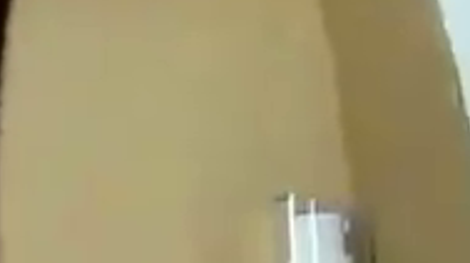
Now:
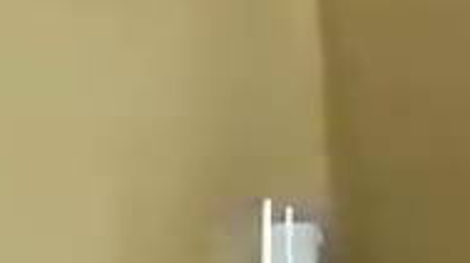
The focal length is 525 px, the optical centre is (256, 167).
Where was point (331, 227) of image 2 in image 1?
[355, 213]
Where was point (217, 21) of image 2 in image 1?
[233, 38]
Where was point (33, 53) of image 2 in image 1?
[76, 92]
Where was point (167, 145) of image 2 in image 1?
[200, 156]
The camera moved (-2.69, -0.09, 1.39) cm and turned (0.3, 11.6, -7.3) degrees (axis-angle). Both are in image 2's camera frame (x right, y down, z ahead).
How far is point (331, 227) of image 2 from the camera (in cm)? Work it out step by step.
Match in image 1: (355, 213)
Lens distortion: small
Corrected for the turn = (355, 213) rotated by (-0.3, -11.6, 7.3) degrees = (241, 220)
Parallax in x = 241 - 331 = -90 px
Pixels from centre = 241 - 256 = -15 px
Depth = (focal length × move right - pixels from centre × move ahead) / parallax = (525 × (-2.69) - (-15) × 1.39) / (-90) = (-1412.25 - (-20.85)) / (-90) = -1391.4 / (-90) = 15.5 cm
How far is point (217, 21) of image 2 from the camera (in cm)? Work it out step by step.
Match in image 1: (233, 38)
Lens distortion: too large to triangulate
Estimated depth ≈ 16.7 cm
